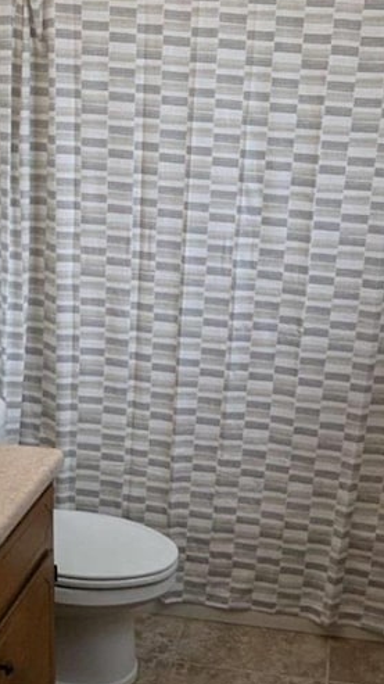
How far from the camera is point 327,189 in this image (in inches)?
101

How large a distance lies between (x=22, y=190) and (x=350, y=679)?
1740 mm

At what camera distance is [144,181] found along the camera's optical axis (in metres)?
2.66

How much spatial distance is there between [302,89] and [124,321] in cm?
83

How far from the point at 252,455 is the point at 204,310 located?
48 centimetres

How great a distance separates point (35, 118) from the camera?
106 inches

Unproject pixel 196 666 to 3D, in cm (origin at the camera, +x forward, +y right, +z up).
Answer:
(266, 1, -98)

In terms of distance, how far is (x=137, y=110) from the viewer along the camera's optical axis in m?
2.60

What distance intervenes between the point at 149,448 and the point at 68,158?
0.90m

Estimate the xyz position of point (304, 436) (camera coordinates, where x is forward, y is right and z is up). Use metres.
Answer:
(2.74, 0.34, -0.29)

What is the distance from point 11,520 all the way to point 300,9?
1.56 meters

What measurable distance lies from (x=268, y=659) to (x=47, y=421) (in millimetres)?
1013

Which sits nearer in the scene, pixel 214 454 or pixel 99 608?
pixel 99 608

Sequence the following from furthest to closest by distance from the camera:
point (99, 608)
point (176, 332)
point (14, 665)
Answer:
point (176, 332), point (99, 608), point (14, 665)

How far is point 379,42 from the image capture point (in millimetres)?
2457

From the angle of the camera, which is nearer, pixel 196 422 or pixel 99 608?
pixel 99 608

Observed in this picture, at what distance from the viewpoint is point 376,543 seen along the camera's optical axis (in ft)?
9.11

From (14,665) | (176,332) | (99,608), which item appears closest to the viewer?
(14,665)

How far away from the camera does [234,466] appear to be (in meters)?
2.81

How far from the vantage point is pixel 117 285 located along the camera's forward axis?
2.73m

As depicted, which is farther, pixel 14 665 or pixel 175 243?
pixel 175 243

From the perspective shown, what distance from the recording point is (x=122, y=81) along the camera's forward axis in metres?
2.59

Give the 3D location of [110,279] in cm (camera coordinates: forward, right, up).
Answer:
(273, -24, 18)
